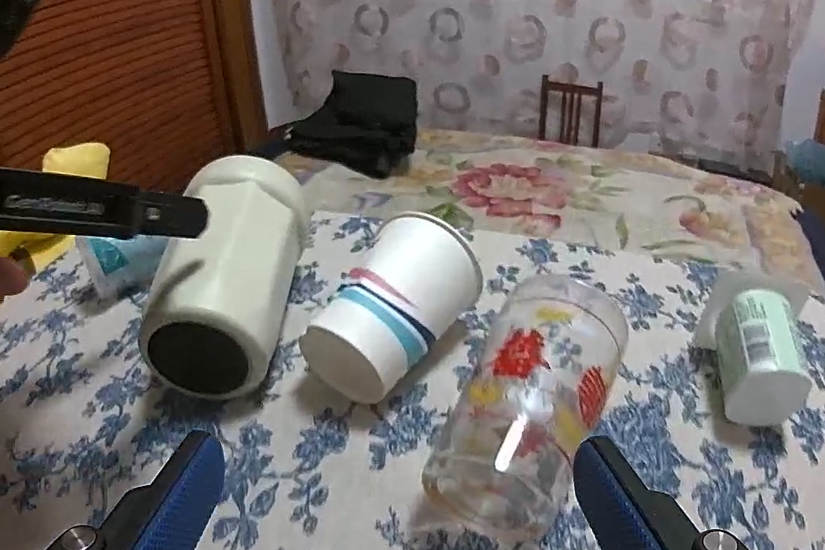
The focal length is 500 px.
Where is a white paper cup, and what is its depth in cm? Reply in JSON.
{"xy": [418, 278], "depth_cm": 23.6}
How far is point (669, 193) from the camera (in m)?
1.01
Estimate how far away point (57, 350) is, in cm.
28.7
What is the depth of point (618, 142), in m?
1.81
